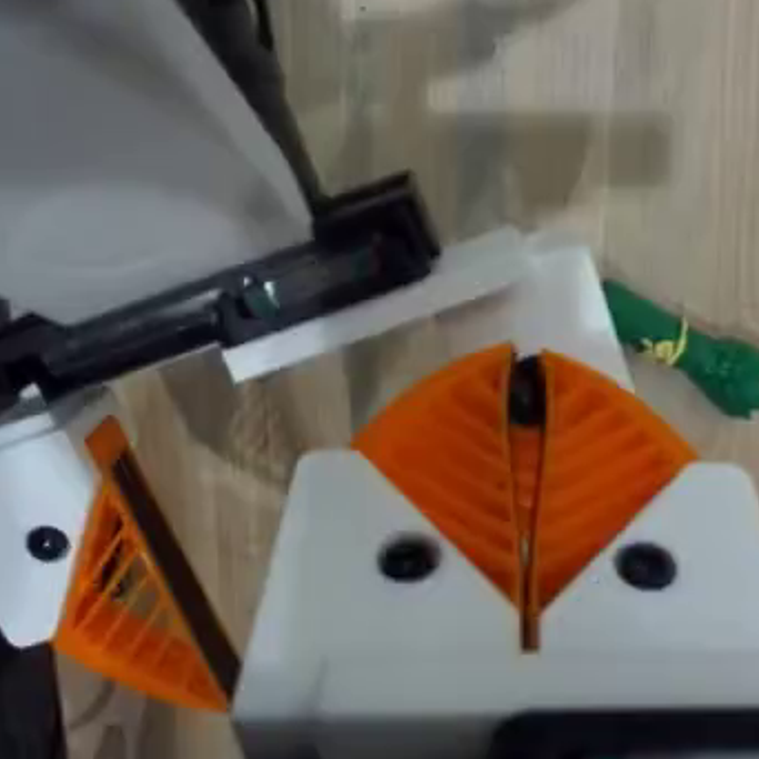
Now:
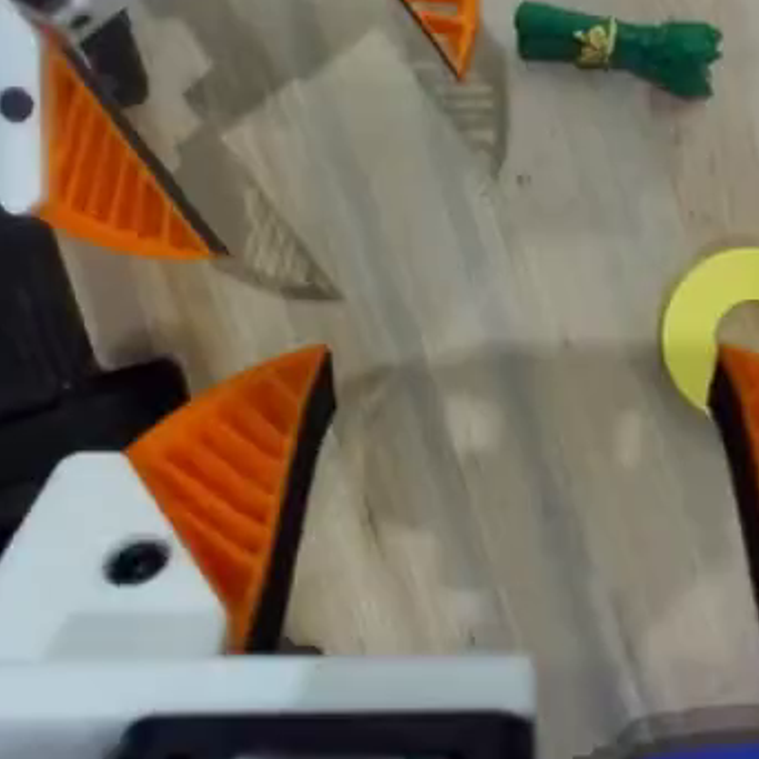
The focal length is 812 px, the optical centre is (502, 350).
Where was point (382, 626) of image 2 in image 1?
out of view
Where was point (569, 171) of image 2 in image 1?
hidden
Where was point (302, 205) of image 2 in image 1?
[306, 397]
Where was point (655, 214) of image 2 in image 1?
hidden
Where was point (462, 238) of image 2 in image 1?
hidden
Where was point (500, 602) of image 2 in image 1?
out of view
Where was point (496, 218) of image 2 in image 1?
hidden
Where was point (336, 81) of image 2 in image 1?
hidden
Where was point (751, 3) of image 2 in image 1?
out of view
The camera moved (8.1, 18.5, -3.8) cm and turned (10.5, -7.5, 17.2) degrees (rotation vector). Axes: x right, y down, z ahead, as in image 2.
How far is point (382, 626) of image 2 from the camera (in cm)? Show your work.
Match in image 1: out of view, so can't triangulate
Depth by eye ≈ 43.0 cm
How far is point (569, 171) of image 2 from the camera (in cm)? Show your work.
Match in image 1: hidden, so can't triangulate
Depth by eye ≈ 41.5 cm
